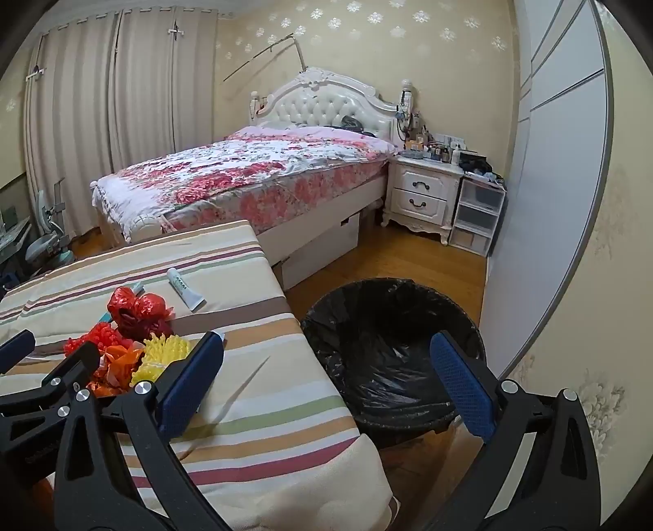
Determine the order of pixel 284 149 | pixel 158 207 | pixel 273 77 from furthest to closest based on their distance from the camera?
1. pixel 273 77
2. pixel 284 149
3. pixel 158 207

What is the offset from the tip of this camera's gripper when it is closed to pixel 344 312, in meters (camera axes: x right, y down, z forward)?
(0.027, 0.043, 0.272)

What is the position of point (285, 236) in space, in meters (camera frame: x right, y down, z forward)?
(-0.174, -0.111, 1.039)

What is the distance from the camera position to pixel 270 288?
296 mm

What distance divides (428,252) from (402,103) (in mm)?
1208

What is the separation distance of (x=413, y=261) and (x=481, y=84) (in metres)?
1.537

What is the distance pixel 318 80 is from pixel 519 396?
260.1 cm

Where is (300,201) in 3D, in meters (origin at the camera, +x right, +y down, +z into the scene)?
(-0.114, -0.259, 1.039)

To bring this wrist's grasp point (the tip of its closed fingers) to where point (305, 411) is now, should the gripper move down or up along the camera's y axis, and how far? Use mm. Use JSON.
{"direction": "down", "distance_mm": 78}

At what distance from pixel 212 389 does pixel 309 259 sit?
1134 millimetres

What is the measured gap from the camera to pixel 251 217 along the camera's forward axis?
2.745ft

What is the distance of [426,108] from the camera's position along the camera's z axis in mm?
1660

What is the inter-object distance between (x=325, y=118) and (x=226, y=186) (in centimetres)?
177.2

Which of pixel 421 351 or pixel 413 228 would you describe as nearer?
pixel 421 351

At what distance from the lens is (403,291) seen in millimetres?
427

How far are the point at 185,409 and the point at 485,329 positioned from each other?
3.649 ft

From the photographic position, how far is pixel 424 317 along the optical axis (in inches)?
16.49

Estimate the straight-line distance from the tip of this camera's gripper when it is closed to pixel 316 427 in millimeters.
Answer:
91

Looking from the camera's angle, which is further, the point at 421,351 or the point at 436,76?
the point at 436,76

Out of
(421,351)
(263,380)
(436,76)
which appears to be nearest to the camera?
(263,380)

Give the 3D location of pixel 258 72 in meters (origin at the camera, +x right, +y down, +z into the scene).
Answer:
(-0.828, -2.273, 2.292)

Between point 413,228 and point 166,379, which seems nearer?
point 166,379

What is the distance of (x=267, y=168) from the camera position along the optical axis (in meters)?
0.903

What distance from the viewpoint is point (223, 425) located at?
0.153 meters

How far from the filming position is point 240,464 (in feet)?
0.420

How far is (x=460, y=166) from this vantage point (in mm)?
1517

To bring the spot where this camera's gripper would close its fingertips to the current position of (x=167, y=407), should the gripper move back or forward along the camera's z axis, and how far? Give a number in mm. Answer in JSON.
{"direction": "back", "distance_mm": 72}
